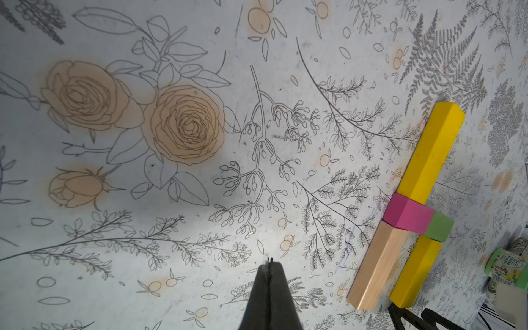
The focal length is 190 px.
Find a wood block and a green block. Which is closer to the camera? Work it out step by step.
Wood block: pixel (389, 237), depth ≈ 18.6 cm
Green block: pixel (440, 225), depth ≈ 22.5 cm
Depths: 18.6 < 22.5
Closer: wood block
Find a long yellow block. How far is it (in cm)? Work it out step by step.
Pixel: (446, 119)
Opposite edges: (417, 144), (446, 157)
Apparent size = √((446 - 417)² + (157 - 144)²) = 32 px
True size ≈ 3.1 cm
Depth = focal length · true size / apparent size = 190 · 3.1 / 32 = 18.4 cm
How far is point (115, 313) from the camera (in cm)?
10.7
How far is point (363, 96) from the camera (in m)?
0.143
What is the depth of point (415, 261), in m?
0.242
